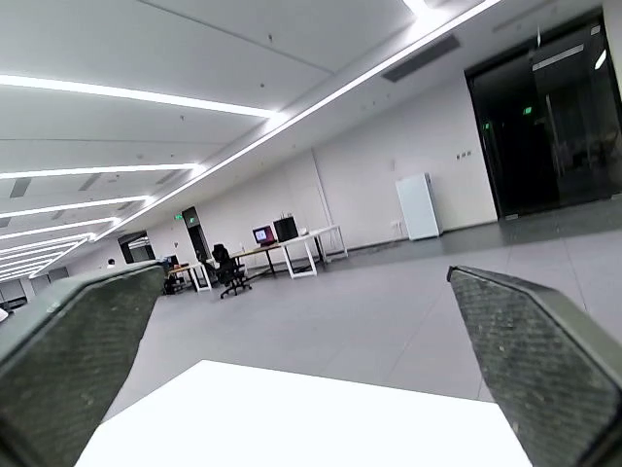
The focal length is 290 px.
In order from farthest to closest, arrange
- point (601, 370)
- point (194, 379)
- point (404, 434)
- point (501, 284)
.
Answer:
point (194, 379) > point (404, 434) > point (501, 284) > point (601, 370)

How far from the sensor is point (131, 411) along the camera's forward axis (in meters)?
0.637

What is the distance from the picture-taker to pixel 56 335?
0.055 meters

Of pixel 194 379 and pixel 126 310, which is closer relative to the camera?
pixel 126 310

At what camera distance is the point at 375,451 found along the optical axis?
0.341m

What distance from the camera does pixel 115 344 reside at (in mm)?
71

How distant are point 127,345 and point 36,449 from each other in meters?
0.028

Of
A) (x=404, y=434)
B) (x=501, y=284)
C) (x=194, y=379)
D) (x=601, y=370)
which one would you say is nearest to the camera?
(x=601, y=370)

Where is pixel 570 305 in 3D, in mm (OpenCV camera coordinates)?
(53, 11, 60)

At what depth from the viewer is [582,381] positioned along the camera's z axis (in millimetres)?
50

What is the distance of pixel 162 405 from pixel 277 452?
0.362 m

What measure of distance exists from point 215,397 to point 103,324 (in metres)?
0.604

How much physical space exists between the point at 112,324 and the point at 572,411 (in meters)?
0.096

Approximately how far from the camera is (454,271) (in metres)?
0.093

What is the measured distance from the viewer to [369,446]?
352 mm

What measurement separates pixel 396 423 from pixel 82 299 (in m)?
0.407

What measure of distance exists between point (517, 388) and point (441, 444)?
1.073ft

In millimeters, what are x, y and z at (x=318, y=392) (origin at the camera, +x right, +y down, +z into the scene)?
(14, 236, 490)

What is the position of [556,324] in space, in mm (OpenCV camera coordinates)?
(47, 14, 57)

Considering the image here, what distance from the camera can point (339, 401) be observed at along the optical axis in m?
0.450

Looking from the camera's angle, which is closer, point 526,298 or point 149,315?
point 526,298

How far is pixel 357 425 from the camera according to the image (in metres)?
0.392

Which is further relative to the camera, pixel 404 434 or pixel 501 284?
pixel 404 434
